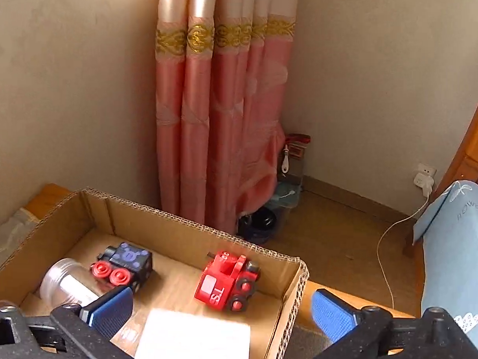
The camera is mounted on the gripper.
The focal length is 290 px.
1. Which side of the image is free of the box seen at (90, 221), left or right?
Right
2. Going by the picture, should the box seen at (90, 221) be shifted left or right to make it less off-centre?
Right
